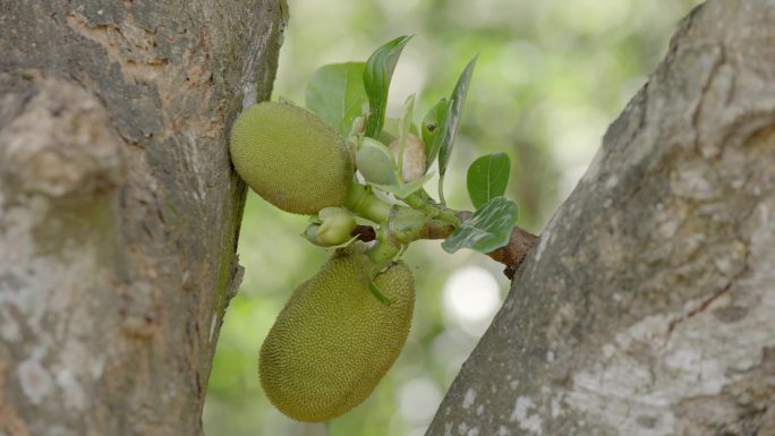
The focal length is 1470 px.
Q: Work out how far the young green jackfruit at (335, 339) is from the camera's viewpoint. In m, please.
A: 1.147
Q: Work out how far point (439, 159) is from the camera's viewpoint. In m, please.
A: 1.210
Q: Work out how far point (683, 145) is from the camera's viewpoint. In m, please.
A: 0.945
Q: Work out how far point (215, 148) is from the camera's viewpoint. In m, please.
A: 1.100
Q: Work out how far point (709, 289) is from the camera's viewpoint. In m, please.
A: 0.958
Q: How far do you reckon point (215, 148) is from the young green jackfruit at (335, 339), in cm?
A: 17.7
